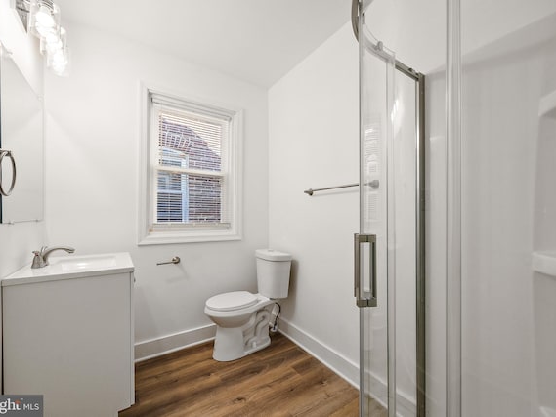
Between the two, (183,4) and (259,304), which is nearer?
(183,4)

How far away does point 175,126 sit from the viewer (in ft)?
7.31

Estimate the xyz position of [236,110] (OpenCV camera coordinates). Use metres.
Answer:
(-0.38, -0.91, 2.39)

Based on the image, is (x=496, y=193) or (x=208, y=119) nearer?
(x=496, y=193)

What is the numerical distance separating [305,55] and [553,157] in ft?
6.15

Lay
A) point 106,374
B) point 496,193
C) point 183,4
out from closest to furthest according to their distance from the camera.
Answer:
point 496,193 < point 106,374 < point 183,4

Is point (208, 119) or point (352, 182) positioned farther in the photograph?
point (208, 119)

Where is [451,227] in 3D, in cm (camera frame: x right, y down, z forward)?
(52, 6, 74)

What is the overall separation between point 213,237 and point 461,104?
196 centimetres

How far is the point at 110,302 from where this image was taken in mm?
1273

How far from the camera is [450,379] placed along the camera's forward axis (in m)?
0.74

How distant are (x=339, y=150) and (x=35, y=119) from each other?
1812 millimetres

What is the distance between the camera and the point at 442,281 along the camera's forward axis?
76 centimetres

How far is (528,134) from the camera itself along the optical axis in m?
0.69

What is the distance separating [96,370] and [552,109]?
2.00 metres

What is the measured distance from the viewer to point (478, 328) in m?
0.75

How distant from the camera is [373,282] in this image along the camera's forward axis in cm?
90

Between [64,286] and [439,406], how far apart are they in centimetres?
155

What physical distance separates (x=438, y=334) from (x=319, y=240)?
1194 millimetres

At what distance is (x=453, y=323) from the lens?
0.74 metres

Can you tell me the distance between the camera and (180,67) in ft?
7.05

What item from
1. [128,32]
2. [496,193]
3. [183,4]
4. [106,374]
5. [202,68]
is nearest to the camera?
[496,193]

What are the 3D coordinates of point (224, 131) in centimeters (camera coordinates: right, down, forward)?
(-50, -73, 243)
